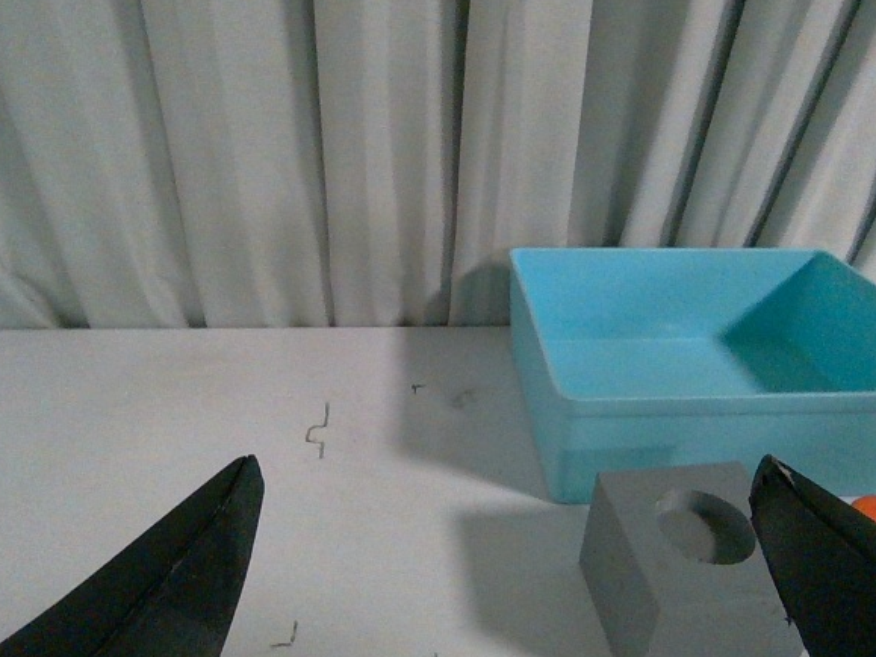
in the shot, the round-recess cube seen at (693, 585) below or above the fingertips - below
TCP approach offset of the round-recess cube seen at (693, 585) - 10.8 cm
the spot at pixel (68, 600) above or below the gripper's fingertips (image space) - below
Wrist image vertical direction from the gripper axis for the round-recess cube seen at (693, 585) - down
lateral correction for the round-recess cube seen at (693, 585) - 11.0 cm right
